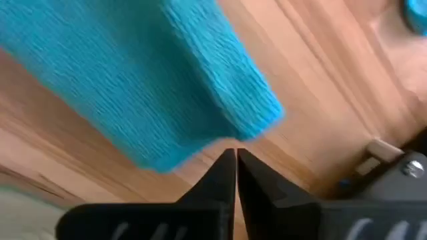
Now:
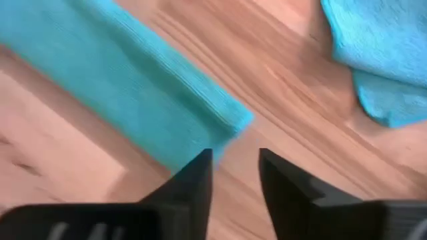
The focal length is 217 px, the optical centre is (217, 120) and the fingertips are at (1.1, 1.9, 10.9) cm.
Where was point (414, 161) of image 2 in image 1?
[420, 88]
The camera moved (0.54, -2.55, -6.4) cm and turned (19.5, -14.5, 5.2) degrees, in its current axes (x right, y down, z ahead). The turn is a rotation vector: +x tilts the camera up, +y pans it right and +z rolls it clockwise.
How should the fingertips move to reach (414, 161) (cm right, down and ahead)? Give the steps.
In image 1: (420, 88)
Lens distortion: small
With the camera's turn undone = (420, 88) rotated by (-19.5, 14.5, -5.2) degrees = (553, 137)
Parallax in x = 553 - 414 = 139 px
Pixels from centre = 553 - 217 = 336 px
Depth = (focal length * move right - pixels from centre * move ahead) / parallax = (217 * 0.54 - 336 * (-6.4)) / 139 = (117.18 - (-2150.4)) / 139 = 2267.58 / 139 = 16.3 cm
Right of the camera ~ 15.1 cm
Down from the camera ~ 3.1 cm
Offset = (right, down, depth) - fingertips = (15.1, 3.1, 16.3) - (1.1, 1.9, 10.9) = (14.0, 1.2, 5.4) cm
Between the fingers? no
